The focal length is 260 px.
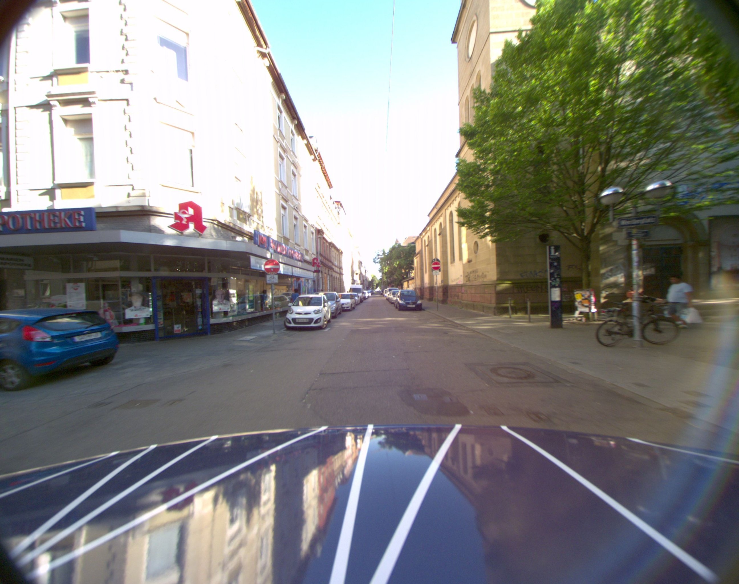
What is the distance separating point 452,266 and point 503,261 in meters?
9.18

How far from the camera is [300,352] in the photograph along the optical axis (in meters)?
7.39

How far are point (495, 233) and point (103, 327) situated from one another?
1353 cm

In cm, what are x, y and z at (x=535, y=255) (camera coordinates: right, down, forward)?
(807, -191, 1275)

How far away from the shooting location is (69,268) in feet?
32.5

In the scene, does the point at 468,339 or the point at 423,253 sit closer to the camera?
the point at 468,339

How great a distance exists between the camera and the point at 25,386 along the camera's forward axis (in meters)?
4.70

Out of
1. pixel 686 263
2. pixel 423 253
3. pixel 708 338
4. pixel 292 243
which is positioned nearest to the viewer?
pixel 708 338

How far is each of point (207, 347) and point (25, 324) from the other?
3.88 meters

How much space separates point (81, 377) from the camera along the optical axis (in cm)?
581

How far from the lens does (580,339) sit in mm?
7143

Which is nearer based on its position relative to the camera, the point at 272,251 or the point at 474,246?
the point at 272,251

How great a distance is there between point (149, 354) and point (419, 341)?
797cm

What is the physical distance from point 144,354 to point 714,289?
74.0ft

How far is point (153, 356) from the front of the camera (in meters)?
7.48

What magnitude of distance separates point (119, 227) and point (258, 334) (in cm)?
554

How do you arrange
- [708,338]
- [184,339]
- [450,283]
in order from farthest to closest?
[450,283]
[184,339]
[708,338]

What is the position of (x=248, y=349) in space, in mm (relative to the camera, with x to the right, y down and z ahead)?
(-3796, 1697, 8058)

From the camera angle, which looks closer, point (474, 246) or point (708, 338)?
point (708, 338)

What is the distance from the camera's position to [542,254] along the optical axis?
12.7m

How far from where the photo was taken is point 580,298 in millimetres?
10144

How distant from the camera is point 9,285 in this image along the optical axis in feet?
27.8

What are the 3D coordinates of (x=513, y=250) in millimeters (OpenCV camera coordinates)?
(7017, -2196, 12762)
